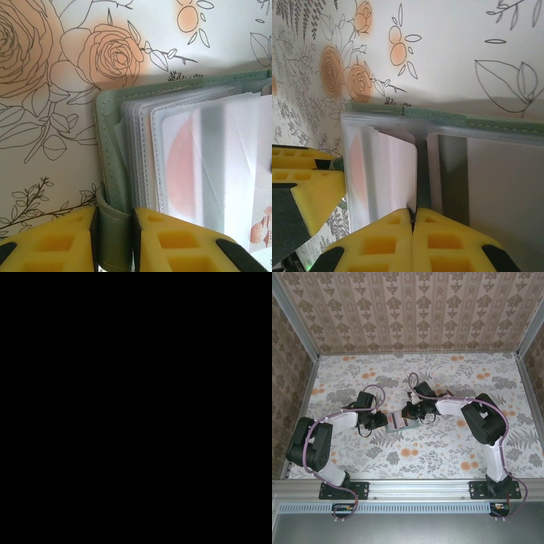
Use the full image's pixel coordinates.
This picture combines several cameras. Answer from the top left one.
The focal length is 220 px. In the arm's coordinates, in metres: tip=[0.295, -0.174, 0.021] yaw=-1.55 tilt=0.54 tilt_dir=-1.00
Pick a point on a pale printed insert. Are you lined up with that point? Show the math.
Pale printed insert: at (183, 164)
Spot straight below the gripper: (116, 217)
Offset right in the picture ≈ 0.028 m
Offset up in the picture ≈ 0.021 m
Picture right, in the arm's axes = (cos(yaw), sin(yaw)) = (cos(-1.55), sin(-1.55)) = (0.021, -1.000)
Picture up, in the arm's axes = (-sin(yaw), cos(yaw)) = (1.000, 0.021)
Move = offset right × picture right + offset up × picture up = 0.028 × (0.021, -1.000) + 0.021 × (1.000, 0.021) = (0.022, -0.028) m
Target = tip + move = (0.295, -0.174) + (0.022, -0.028) = (0.317, -0.202) m
Distance to move = √(0.022² + (-0.028)²) = 0.036 m
Lined up (within 0.02 m)? 0.036 ≥ 0.02, so no
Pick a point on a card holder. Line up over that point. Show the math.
Card holder: at (111, 142)
Spot straight below the gripper: (116, 217)
Offset right in the picture ≈ 0.000 m
Offset up in the picture ≈ 0.032 m
Picture right, in the arm's axes = (cos(yaw), sin(yaw)) = (cos(-1.55), sin(-1.55)) = (0.021, -1.000)
Picture up, in the arm's axes = (-sin(yaw), cos(yaw)) = (1.000, 0.021)
Move = offset right × picture right + offset up × picture up = 0.000 × (0.021, -1.000) + 0.032 × (1.000, 0.021) = (0.032, 0.001) m
Target = tip + move = (0.295, -0.174) + (0.032, 0.001) = (0.327, -0.173) m
Distance to move = √(0.032² + 0.001²) = 0.032 m
Lined up already (within 0.02 m)? 0.032 ≥ 0.02, so no
